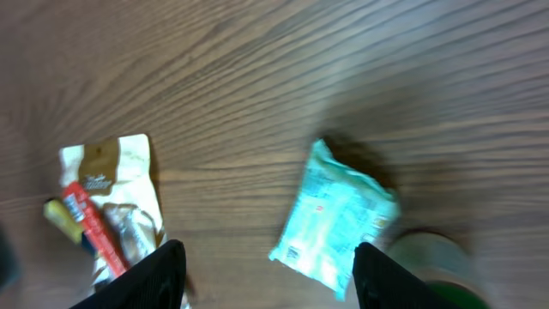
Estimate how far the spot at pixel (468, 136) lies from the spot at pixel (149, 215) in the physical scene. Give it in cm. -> Approximately 31.5 centimetres.
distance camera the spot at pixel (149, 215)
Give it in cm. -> Depth: 31.7 centimetres.
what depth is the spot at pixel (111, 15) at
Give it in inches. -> Roughly 10.8 inches.
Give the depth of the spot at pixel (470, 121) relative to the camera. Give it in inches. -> That's 7.5 inches.
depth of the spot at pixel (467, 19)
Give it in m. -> Roughly 0.175 metres from the viewpoint.
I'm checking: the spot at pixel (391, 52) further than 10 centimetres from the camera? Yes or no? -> yes
